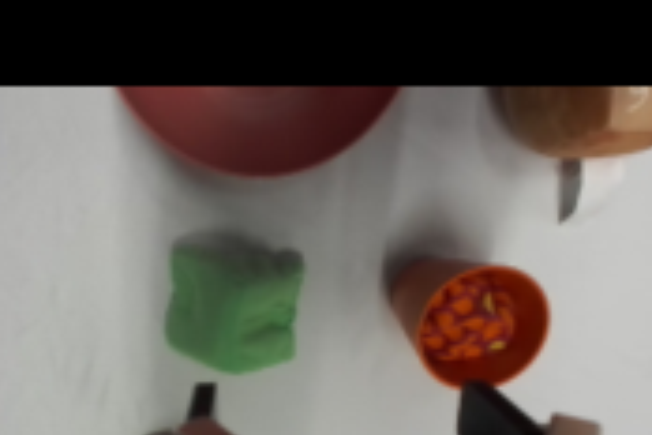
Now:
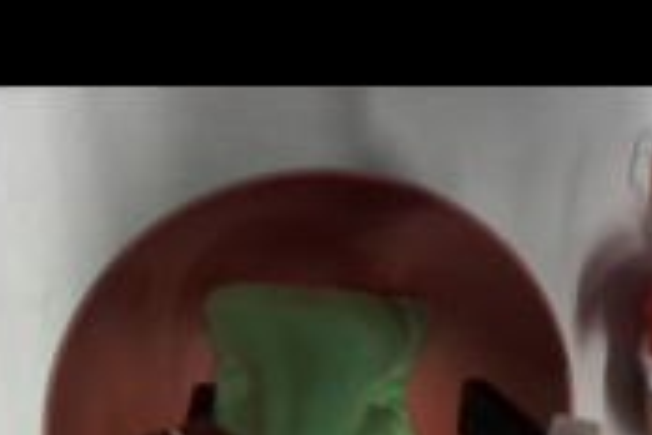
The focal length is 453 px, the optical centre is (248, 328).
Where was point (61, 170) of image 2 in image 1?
out of view
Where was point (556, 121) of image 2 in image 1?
out of view
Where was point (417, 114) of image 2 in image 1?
out of view
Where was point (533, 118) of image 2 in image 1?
out of view
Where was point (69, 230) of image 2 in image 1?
out of view
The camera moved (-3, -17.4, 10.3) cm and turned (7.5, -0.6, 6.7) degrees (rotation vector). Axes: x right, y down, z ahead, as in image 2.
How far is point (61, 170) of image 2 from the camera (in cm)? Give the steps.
Match in image 1: out of view, so can't triangulate
Estimated depth ≈ 18.6 cm
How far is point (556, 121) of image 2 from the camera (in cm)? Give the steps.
Match in image 1: out of view, so can't triangulate
Estimated depth ≈ 19.7 cm
